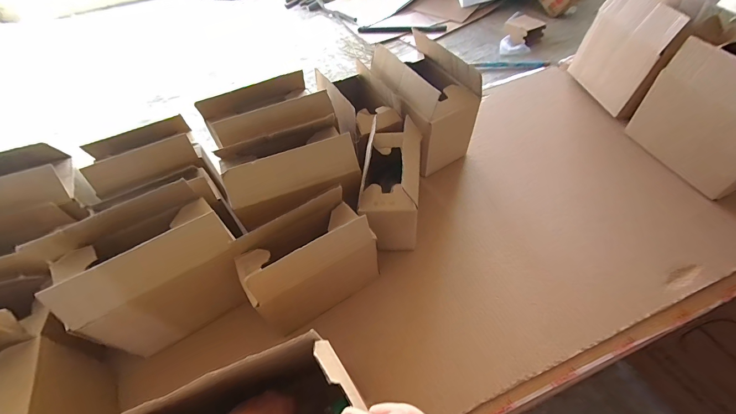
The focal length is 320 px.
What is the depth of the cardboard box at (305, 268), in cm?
51.8
